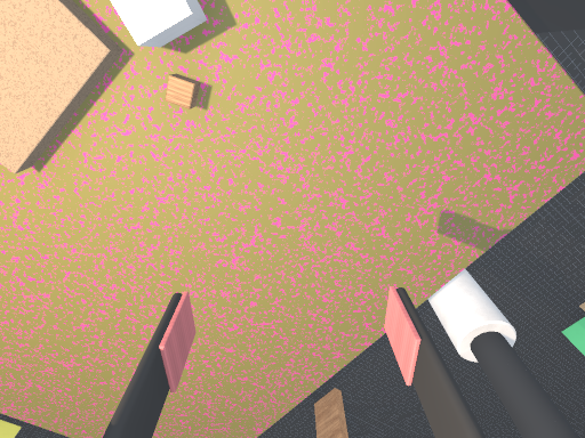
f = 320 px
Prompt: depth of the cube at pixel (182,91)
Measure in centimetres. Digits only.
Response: 32.2

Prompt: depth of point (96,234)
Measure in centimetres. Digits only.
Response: 42.4

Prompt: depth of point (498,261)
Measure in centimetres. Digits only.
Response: 153.9

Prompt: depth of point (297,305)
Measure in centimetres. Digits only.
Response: 48.3

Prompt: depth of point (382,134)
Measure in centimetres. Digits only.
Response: 36.8

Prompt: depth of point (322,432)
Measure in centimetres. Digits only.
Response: 181.8

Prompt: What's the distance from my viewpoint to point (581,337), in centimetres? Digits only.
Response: 166.7

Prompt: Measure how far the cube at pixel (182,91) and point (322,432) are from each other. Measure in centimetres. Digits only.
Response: 202.6

